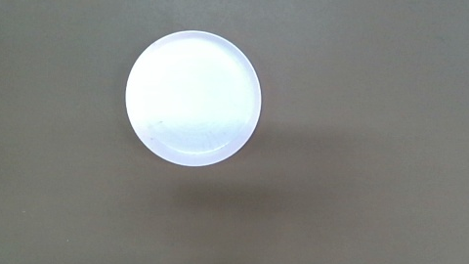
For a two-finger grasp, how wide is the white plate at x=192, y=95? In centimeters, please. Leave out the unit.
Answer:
18
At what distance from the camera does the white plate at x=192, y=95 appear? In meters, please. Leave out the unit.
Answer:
0.53
